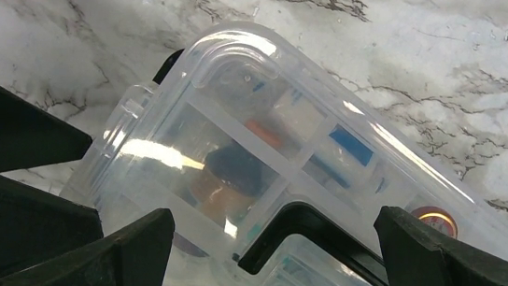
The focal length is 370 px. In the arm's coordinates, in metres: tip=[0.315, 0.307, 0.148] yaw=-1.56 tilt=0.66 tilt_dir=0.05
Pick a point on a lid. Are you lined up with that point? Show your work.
Lid: at (224, 82)
Where the gripper would land if lowered vertically: (275, 211)
Gap right in the picture ≈ -0.019 m
Gap up in the picture ≈ 0.051 m
Picture right, in the arm's axes = (cos(yaw), sin(yaw)) = (cos(-1.56), sin(-1.56)) = (0.011, -1.000)
Picture up, in the arm's axes = (-sin(yaw), cos(yaw)) = (1.000, 0.011)
Move = gap right × picture right + gap up × picture up = -0.019 × (0.011, -1.000) + 0.051 × (1.000, 0.011) = (0.051, 0.020) m
New position = tip + move = (0.315, 0.307) + (0.051, 0.020) = (0.366, 0.327) m
Length of the move = √(0.051² + 0.020²) = 0.055 m
Lined up (within 0.02 m)? 0.055 ≥ 0.02, so no
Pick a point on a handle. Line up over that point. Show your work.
Handle: at (309, 223)
Where the gripper would land if lowered vertically: (275, 211)
Gap right in the picture ≈ 0.014 m
Gap up in the picture ≈ -0.006 m
Picture right, in the arm's axes = (cos(yaw), sin(yaw)) = (cos(-1.56), sin(-1.56)) = (0.011, -1.000)
Picture up, in the arm's axes = (-sin(yaw), cos(yaw)) = (1.000, 0.011)
Move = gap right × picture right + gap up × picture up = 0.014 × (0.011, -1.000) + (-0.006) × (1.000, 0.011) = (-0.006, -0.014) m
New position = tip + move = (0.315, 0.307) + (-0.006, -0.014) = (0.309, 0.293) m
Length of the move = √((-0.006)² + (-0.014)²) = 0.015 m
Lined up already (within 0.02 m)? 0.015 < 0.02, so yes
